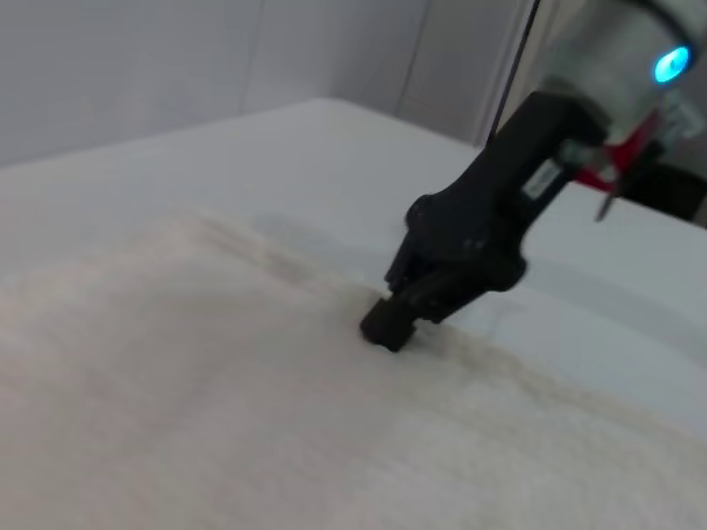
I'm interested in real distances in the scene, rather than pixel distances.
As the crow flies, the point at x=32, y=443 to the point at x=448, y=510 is 160 millimetres.
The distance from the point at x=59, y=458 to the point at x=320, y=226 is 299 millimetres.
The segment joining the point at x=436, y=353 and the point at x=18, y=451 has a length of 224 millimetres.
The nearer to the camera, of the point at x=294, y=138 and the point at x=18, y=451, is the point at x=18, y=451.
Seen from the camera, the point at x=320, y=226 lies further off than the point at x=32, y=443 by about 269 millimetres.
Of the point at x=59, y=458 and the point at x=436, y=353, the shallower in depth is the point at x=59, y=458.
